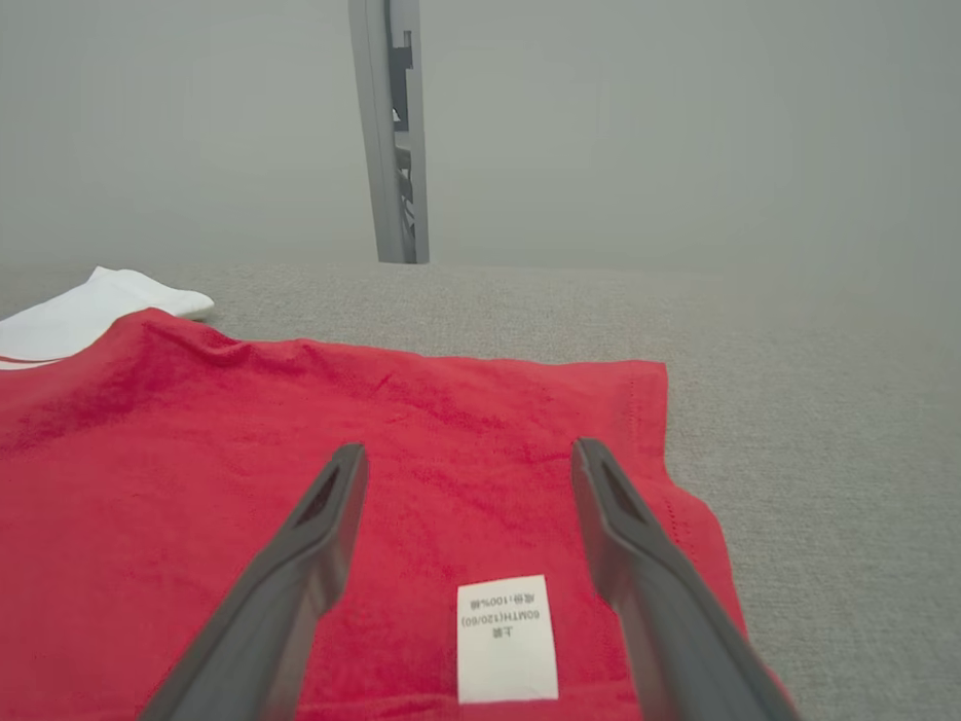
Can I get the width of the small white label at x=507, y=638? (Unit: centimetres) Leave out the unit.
2.6
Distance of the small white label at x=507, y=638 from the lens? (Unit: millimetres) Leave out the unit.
137
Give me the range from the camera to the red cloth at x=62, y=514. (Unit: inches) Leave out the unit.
7.4
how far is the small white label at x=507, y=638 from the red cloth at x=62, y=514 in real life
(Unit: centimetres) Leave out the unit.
17.0
